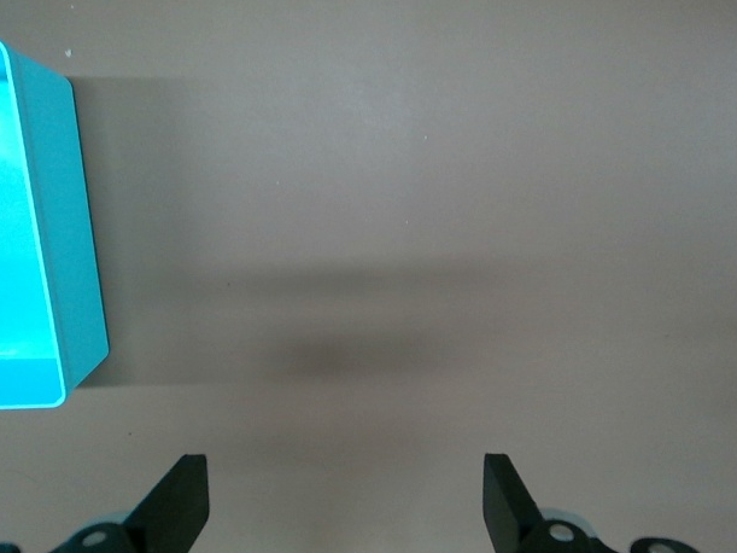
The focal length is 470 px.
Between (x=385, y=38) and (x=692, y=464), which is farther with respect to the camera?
(x=692, y=464)

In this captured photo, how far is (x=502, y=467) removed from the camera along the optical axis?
13.4 cm

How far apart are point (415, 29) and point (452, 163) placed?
0.14 metres

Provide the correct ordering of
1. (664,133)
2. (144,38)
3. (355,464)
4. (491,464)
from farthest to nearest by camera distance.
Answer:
(355,464)
(664,133)
(144,38)
(491,464)

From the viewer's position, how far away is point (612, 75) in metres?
0.49

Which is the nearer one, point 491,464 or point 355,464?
point 491,464

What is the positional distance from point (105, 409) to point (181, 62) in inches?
16.00

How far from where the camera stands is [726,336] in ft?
1.84

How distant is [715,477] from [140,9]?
2.894ft

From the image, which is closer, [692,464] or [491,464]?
[491,464]

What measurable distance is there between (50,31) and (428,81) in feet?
1.25

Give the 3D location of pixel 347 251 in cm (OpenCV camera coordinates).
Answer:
(-2.3, -2.8, 52.6)

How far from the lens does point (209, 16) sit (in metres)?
0.47

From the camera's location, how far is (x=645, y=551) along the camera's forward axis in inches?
3.68

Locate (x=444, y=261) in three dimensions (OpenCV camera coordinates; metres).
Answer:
(0.086, -0.017, 0.532)

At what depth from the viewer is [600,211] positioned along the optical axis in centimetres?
52.5

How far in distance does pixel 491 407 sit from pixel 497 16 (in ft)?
1.44

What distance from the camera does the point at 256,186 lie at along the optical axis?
508mm

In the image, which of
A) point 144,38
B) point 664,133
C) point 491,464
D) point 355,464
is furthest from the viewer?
point 355,464

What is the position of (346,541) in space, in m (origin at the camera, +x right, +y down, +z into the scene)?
(-0.029, 0.350, 0.608)

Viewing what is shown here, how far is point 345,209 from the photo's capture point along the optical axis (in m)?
0.52

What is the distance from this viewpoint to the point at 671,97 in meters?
0.50

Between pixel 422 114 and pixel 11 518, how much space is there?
701 millimetres
